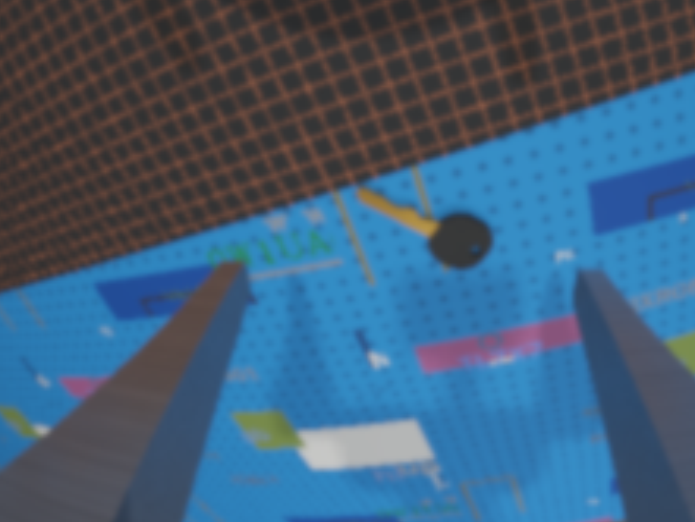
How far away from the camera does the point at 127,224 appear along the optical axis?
0.690ft

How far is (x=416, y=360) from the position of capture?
23.4 cm

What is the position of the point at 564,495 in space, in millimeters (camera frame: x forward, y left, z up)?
(302, -128, -153)

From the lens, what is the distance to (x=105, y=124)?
18.3 cm

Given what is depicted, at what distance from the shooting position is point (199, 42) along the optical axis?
6.28 inches

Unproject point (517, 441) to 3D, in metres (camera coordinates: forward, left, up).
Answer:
(0.267, -0.085, -0.098)

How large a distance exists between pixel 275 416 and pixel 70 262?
12.5 cm

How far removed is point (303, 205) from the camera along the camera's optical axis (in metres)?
0.193

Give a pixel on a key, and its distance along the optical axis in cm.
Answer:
(441,234), 18.8 cm

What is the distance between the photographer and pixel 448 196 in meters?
0.182

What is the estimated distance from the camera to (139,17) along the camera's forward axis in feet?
0.514

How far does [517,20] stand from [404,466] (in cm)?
24.0

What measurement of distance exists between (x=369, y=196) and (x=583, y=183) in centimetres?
7.4

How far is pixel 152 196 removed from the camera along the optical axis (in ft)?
0.654
